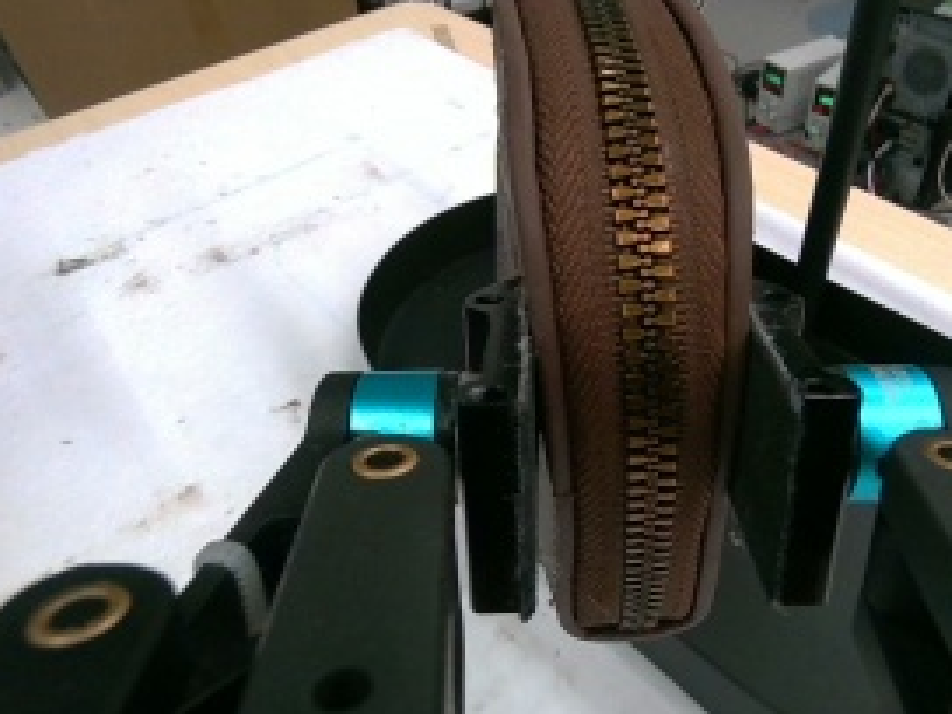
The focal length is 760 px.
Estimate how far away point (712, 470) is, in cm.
10.4
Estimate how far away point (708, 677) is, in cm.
20.0
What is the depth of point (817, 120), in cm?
164.2
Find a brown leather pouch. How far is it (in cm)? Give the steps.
Position in the image: (624, 180)
Endpoints: (531, 303), (748, 296)
Span in the image = √((748 - 531)² + (303 - 296)²) = 217 px
True span ≈ 2.7 cm
Depth = focal length × true span / span in the image = 760 × 2.7 / 217 = 9.5 cm
